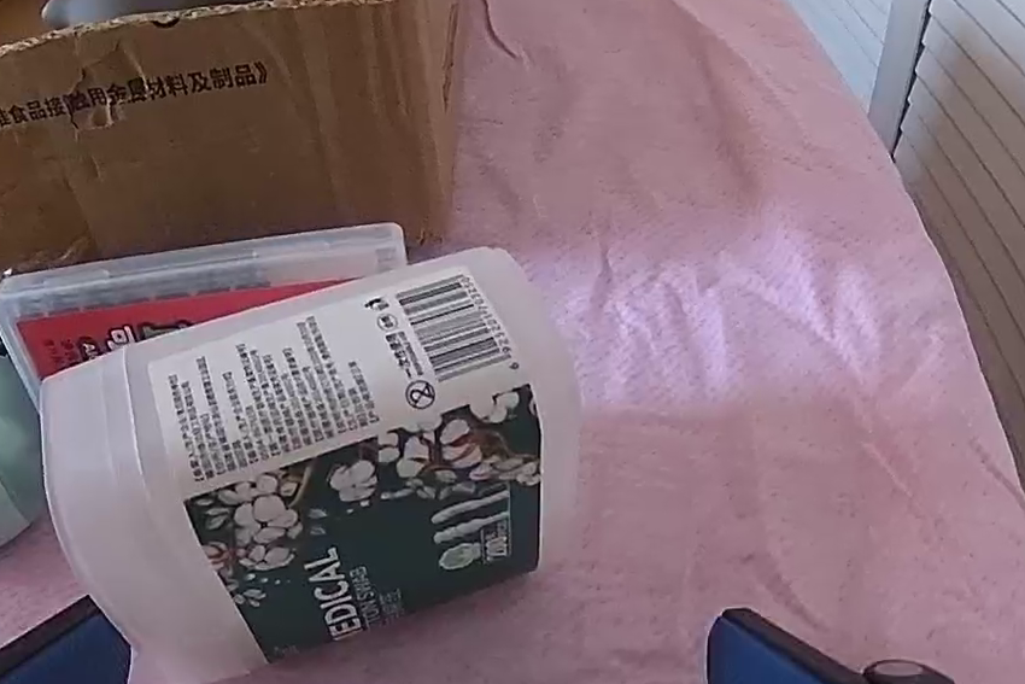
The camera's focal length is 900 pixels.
Which horizontal direction should the frosted white container at (274, 480) be moved so that it is in the centre of the image, not off to one side?
Answer: right
Does the frosted white container at (274, 480) measure under 1.7 inches across? Yes or no?
Answer: no
